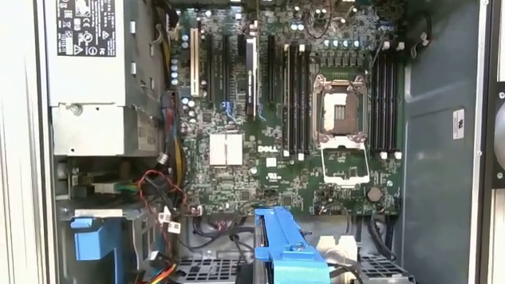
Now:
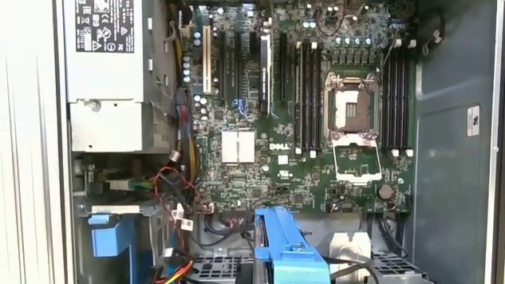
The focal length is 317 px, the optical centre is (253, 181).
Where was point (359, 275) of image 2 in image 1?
[345, 278]
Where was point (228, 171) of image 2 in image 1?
[216, 174]
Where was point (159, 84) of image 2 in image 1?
[144, 88]
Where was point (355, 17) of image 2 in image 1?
[343, 20]
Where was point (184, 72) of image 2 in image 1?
[172, 74]
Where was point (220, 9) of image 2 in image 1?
[208, 12]
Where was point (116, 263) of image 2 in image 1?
[102, 266]
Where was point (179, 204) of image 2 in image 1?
[165, 207]
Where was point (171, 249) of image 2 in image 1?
[156, 252]
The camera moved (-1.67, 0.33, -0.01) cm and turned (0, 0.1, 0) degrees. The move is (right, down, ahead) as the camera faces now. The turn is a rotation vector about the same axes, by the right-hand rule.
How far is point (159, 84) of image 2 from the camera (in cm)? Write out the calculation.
In image 1: (144, 88)
Lens distortion: small
Corrected for the turn = (144, 88) rotated by (0, -0.1, 0) degrees = (143, 88)
Parallax in x = 143 - 159 = -16 px
Pixels from centre = 143 - 253 = -110 px
Depth = (focal length × move right - pixels from centre × move ahead) / parallax = (317 × (-1.67) - (-110) × (-0.01)) / (-16) = (-529.39 - 1.1) / (-16) = -530.49 / (-16) = 33.2 cm
